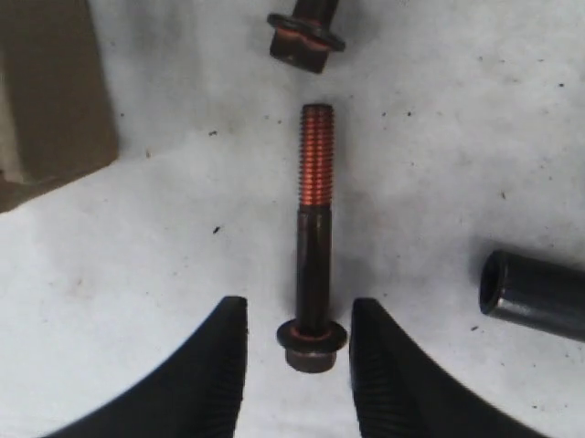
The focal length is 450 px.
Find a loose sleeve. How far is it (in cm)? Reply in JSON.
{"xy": [534, 291], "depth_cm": 11.1}
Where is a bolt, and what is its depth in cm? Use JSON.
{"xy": [314, 245], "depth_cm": 12.3}
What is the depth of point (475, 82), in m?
0.115
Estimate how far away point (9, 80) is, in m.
0.095
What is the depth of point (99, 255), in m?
0.148
